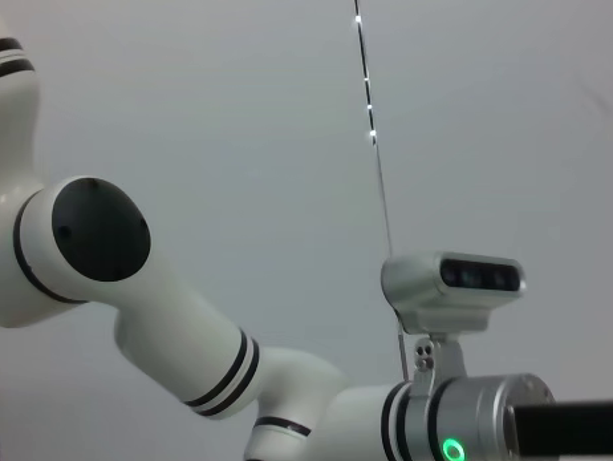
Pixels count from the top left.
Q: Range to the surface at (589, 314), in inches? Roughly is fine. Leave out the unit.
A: 33
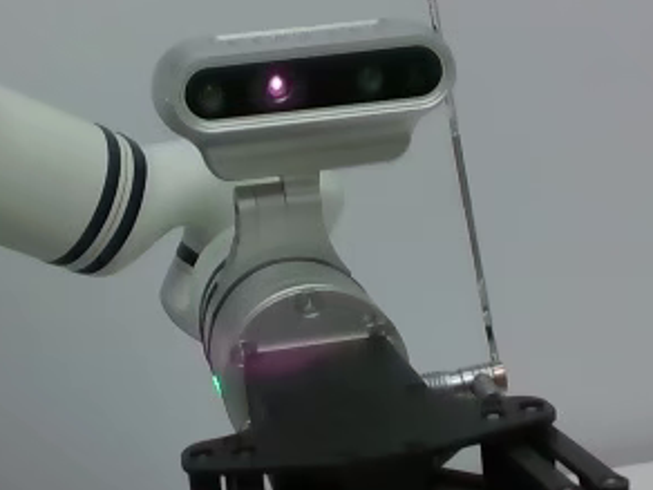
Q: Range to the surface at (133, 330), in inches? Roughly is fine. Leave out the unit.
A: 32
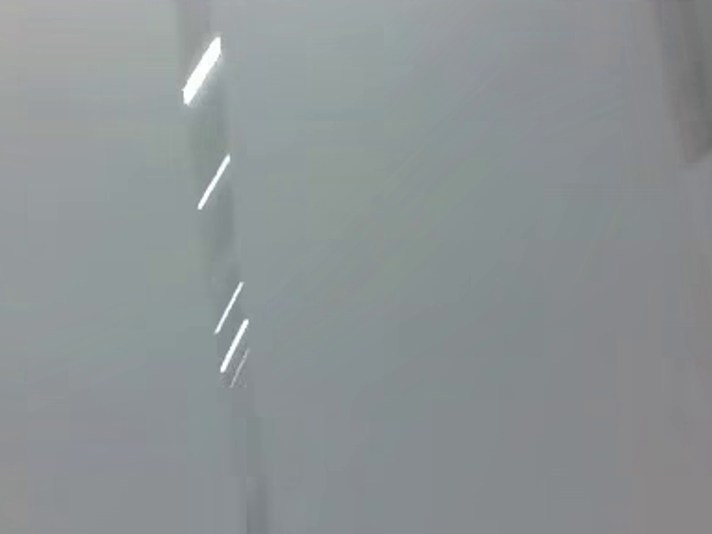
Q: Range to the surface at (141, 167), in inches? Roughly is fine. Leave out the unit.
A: 34
